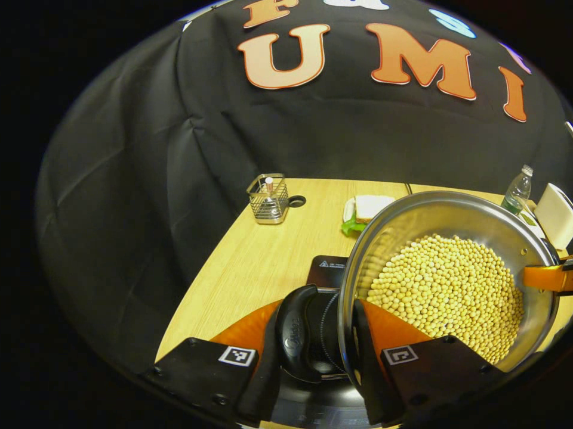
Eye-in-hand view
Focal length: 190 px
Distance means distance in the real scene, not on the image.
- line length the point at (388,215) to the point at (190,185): 26.9 in.
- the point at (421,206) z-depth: 6.5 in.
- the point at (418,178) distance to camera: 20.1 in.
